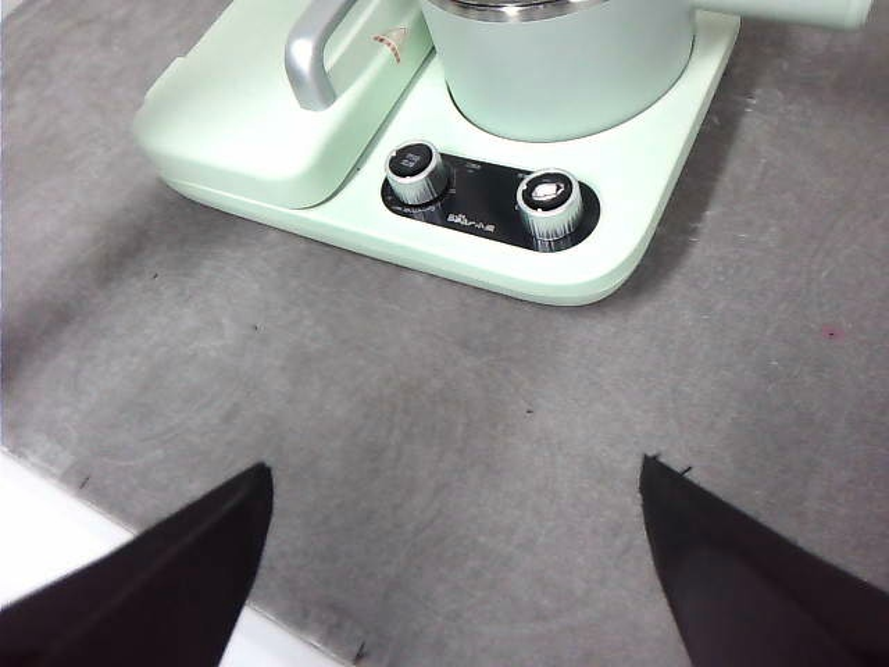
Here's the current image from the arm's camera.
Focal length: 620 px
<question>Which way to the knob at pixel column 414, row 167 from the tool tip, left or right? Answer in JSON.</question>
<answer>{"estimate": "left"}</answer>
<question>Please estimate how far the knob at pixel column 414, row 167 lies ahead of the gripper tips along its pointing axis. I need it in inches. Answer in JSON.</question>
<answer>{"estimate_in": 10.3}</answer>
